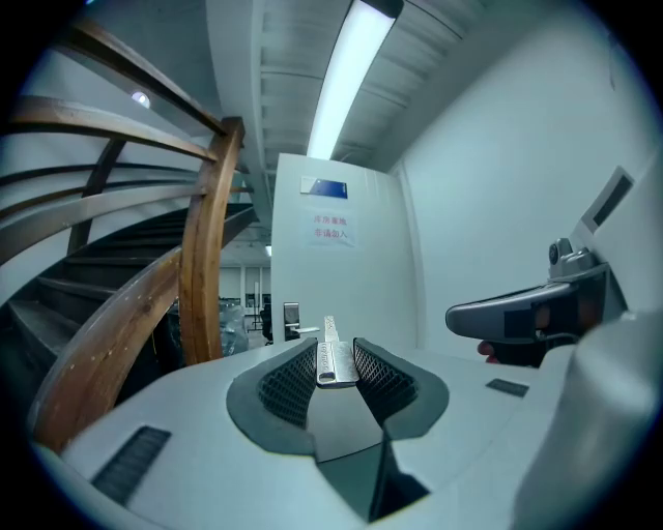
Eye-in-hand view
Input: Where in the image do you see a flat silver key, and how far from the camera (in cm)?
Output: (328, 352), 10 centimetres
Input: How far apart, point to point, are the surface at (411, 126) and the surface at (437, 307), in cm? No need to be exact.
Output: 128 centimetres or so.
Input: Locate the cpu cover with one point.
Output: I can't see the cpu cover here.
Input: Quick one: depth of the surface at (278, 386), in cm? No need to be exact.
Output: Roughly 5 centimetres.
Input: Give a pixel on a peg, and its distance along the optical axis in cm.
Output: I can't answer that: there isn't a peg in the photo.
